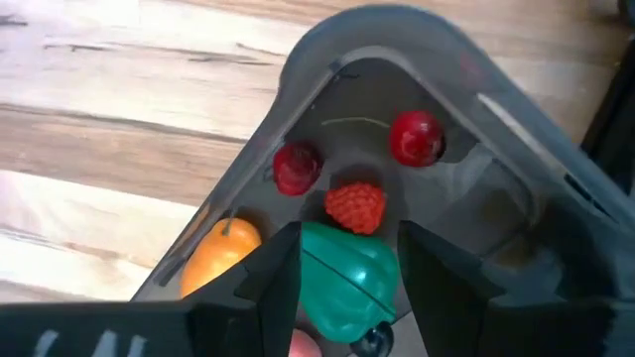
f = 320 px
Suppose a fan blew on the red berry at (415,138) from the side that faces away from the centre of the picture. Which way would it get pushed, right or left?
left
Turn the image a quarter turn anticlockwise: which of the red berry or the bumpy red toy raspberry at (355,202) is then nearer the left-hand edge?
the red berry
